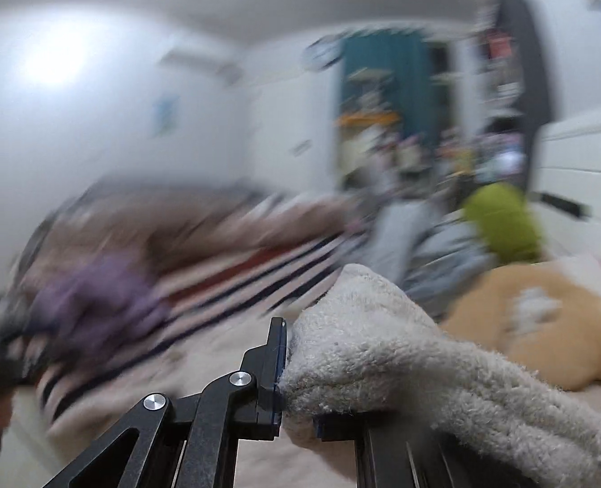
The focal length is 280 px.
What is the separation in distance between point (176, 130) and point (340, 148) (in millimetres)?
1839

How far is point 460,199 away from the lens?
49.03 inches

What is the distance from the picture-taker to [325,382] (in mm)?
68

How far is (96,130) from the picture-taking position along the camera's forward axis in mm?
1799

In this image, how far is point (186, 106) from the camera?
2.66m

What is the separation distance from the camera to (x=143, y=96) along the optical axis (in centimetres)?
215.0

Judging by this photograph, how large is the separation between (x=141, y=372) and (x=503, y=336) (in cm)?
58.3

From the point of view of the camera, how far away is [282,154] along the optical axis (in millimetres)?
3477

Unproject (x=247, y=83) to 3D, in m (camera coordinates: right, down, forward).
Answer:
(-0.732, -2.294, 3.405)

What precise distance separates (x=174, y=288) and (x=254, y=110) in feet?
11.39

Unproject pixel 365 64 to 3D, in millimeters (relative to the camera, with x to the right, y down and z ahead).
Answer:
(730, -2005, 2531)

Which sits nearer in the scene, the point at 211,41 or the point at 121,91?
the point at 121,91

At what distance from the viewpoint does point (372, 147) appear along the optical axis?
2.59m

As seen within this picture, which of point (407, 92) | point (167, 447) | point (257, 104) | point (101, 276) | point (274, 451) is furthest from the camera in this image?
point (257, 104)

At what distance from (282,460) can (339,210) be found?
923 mm

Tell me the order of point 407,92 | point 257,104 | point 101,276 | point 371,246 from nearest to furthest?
point 101,276, point 371,246, point 407,92, point 257,104

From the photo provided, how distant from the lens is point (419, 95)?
2.38 m

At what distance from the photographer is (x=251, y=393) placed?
0.08m

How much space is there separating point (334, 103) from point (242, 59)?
1546 millimetres

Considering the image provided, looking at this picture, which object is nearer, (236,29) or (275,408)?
(275,408)

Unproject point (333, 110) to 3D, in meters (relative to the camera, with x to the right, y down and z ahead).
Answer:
(0.398, -1.589, 2.984)

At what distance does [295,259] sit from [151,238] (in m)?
0.47
